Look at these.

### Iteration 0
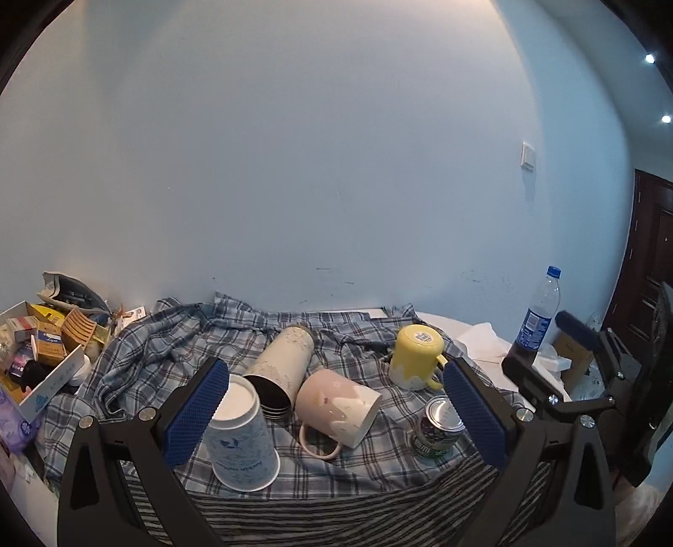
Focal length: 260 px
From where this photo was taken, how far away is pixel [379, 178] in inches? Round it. 22 inches

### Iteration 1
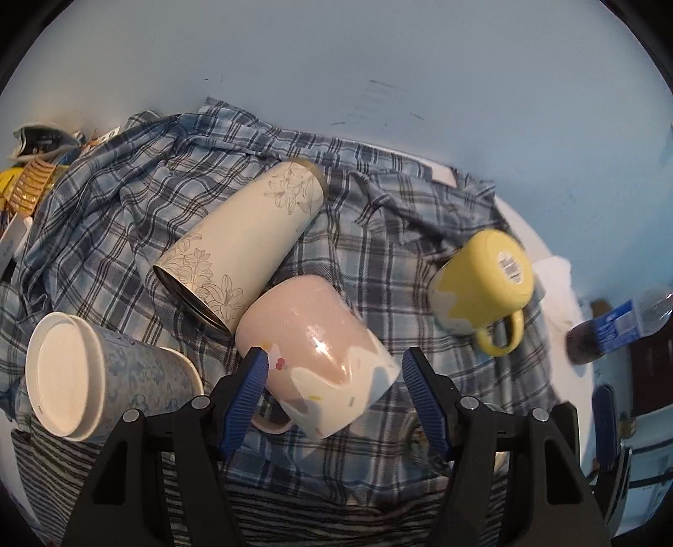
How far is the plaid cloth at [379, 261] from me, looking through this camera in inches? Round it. 11 inches
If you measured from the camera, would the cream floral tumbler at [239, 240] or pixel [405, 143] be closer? The cream floral tumbler at [239, 240]
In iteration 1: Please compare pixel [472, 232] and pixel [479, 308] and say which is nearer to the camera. Pixel [479, 308]

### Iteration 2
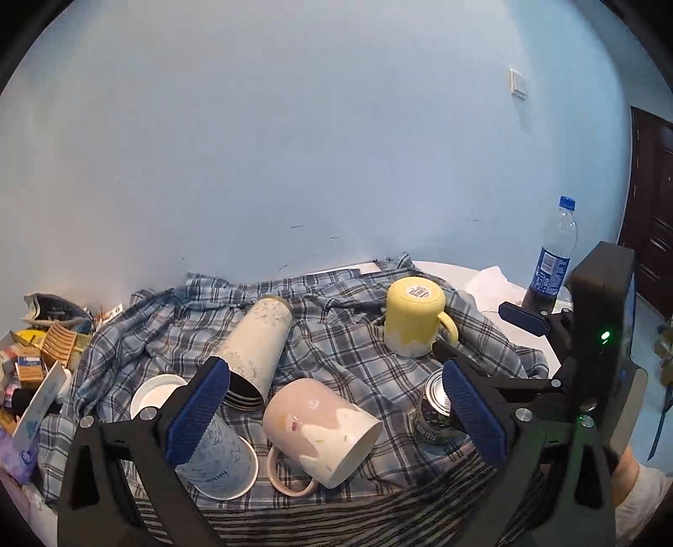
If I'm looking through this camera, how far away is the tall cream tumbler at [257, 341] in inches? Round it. 12 inches
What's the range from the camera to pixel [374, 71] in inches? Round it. 16 inches
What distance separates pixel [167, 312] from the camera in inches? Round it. 17 inches

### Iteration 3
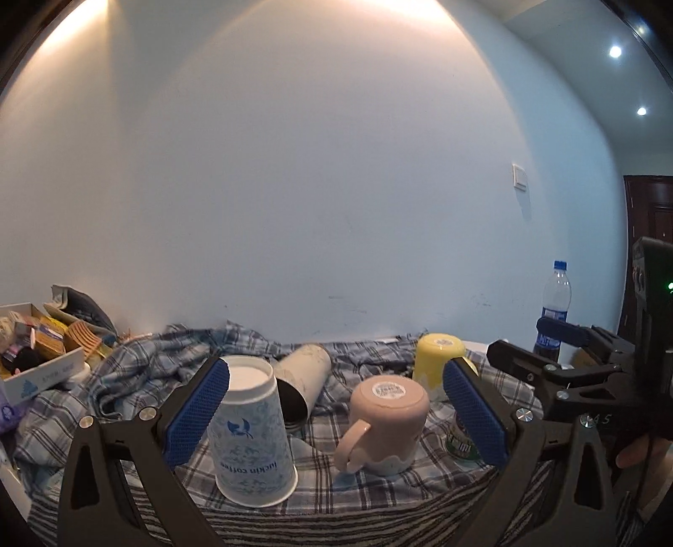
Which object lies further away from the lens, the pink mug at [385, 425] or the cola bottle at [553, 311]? The cola bottle
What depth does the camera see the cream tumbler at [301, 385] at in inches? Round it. 11 inches
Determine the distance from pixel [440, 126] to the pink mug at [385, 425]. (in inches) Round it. 30 inches
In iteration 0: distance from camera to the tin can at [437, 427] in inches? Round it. 10 inches
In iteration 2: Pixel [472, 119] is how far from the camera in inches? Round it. 20 inches
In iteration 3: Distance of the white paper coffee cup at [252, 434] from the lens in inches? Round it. 6 inches
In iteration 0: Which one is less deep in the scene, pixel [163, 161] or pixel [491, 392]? Pixel [491, 392]
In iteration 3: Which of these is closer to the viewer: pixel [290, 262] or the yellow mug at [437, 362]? The yellow mug at [437, 362]
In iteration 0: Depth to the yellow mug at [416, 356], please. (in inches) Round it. 15 inches
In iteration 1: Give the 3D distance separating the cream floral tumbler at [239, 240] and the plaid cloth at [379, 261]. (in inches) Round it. 6 inches
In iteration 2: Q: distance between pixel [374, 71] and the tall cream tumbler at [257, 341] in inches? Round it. 21 inches
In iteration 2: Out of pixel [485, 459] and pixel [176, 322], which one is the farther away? Pixel [176, 322]
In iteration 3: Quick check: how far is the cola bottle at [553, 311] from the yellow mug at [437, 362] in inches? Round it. 11 inches
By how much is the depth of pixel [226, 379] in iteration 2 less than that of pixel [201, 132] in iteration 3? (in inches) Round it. 14 inches
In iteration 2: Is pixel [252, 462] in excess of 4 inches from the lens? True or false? True
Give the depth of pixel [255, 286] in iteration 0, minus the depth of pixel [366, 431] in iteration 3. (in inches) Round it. 15 inches
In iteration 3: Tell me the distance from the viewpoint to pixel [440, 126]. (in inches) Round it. 24 inches
